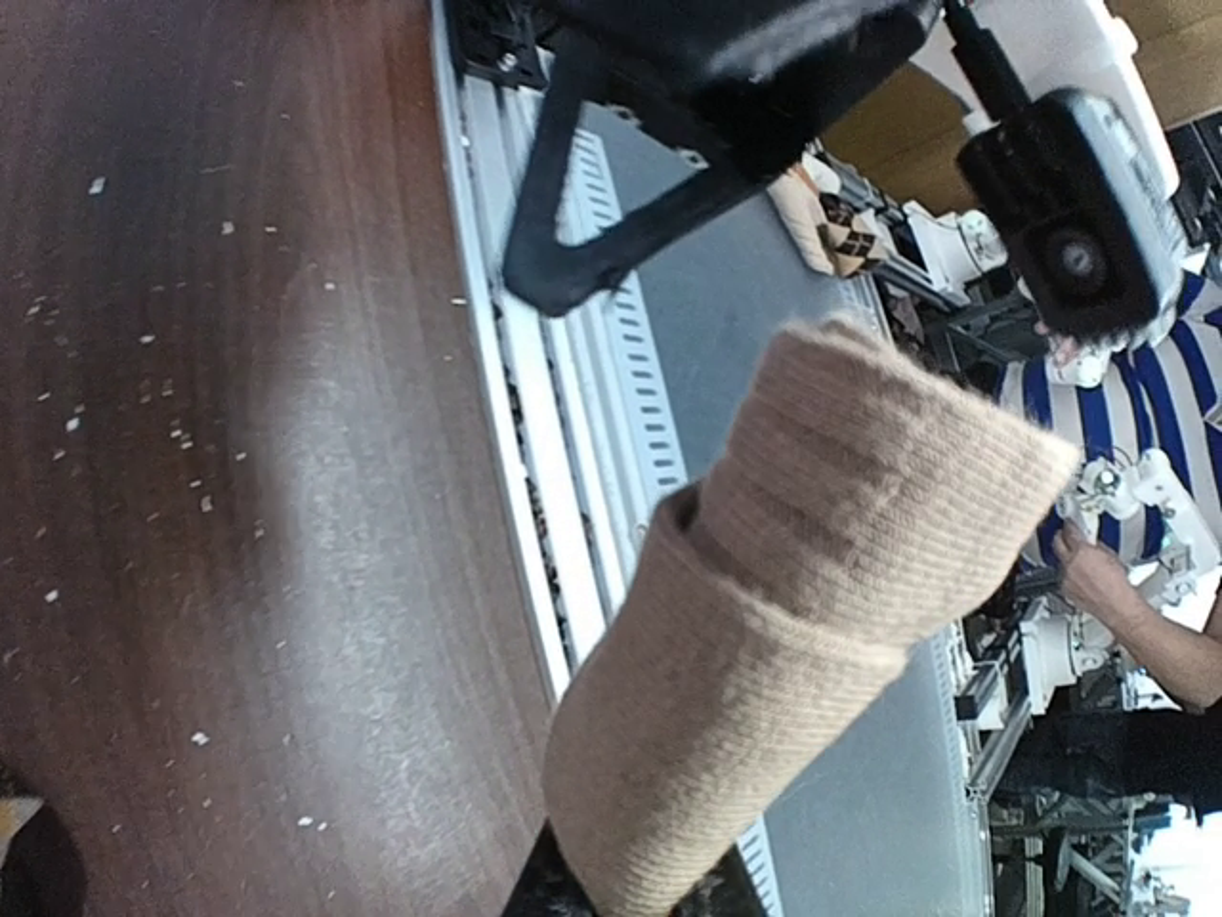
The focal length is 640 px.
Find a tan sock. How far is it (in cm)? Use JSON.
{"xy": [871, 501], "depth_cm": 5.3}
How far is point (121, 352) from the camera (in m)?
0.189
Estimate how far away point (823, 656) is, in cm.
5.5
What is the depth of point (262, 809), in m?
0.189
